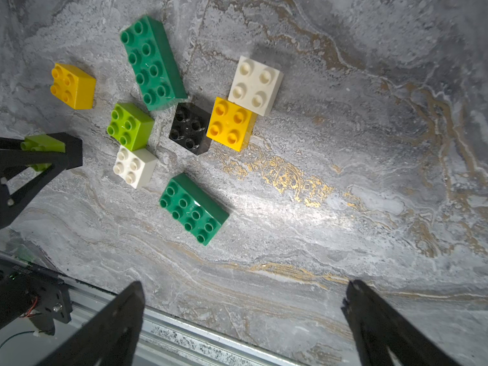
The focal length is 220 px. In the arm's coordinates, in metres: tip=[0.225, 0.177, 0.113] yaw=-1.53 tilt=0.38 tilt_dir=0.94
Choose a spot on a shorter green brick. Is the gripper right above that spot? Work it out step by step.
Shorter green brick: pixel (201, 215)
Going straight down, the gripper lands at: (285, 203)
Gap right in the image ≈ -0.075 m
Gap up in the image ≈ -0.013 m
Image right, in the arm's axes = (cos(yaw), sin(yaw)) = (cos(-1.53), sin(-1.53)) = (0.041, -0.999)
Image up, in the arm's axes = (-sin(yaw), cos(yaw)) = (0.999, 0.041)
Move = gap right × image right + gap up × image up = -0.075 × (0.041, -0.999) + (-0.013) × (0.999, 0.041) = (-0.016, 0.074) m
New position = tip + move = (0.225, 0.177) + (-0.016, 0.074) = (0.209, 0.251) m
Length of the move = √((-0.016)² + 0.074²) = 0.076 m
Lined up (within 0.02 m)? 0.076 ≥ 0.02, so no
